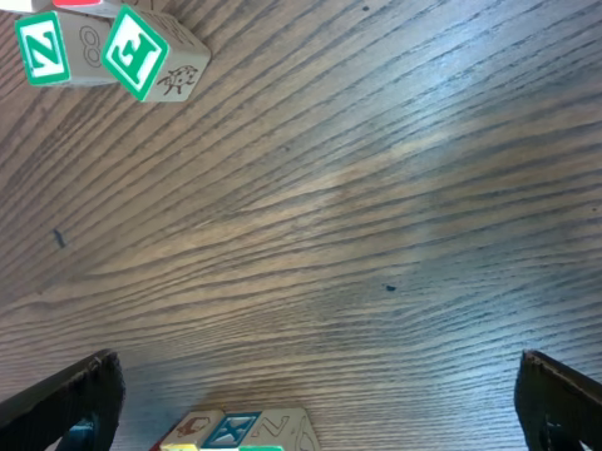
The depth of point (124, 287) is 26.6 centimetres.
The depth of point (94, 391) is 8.5 centimetres.
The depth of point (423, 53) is 15.7 centimetres.
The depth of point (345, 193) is 18.7 centimetres.
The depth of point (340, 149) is 18.2 centimetres.
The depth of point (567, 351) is 16.7 centimetres.
